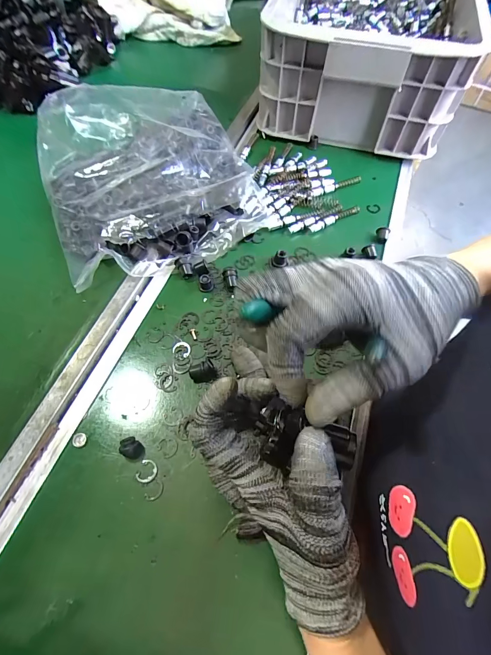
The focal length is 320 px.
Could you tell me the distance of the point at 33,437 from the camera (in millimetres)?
284

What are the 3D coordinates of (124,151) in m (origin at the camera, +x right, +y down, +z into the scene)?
(-0.148, -0.214, 0.395)

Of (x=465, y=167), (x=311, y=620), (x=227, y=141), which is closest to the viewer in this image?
(x=311, y=620)

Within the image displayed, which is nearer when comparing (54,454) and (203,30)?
(54,454)

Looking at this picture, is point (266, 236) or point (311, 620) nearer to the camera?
point (311, 620)

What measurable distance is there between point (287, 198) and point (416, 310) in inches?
12.97

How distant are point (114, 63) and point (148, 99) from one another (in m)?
0.19

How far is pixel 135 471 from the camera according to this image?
28.9 cm

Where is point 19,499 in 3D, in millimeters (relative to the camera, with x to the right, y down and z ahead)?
(-187, 142, 268)

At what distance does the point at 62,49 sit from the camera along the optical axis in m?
0.46

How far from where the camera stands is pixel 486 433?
154 millimetres

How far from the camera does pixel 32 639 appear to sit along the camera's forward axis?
0.27m

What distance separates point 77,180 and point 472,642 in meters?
0.49

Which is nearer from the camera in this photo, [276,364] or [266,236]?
[276,364]

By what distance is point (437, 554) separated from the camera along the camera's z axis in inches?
6.08

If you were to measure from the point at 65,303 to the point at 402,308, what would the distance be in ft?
1.11

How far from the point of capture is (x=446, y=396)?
18.4cm

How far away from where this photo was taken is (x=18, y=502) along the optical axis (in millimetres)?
267

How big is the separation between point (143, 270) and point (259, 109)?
352 mm

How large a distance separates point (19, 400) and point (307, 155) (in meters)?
0.50

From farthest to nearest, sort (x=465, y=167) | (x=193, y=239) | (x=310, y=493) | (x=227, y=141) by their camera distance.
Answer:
(x=465, y=167), (x=227, y=141), (x=193, y=239), (x=310, y=493)

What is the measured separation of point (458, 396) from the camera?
0.582ft

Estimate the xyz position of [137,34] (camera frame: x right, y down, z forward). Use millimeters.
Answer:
(-180, -488, 539)
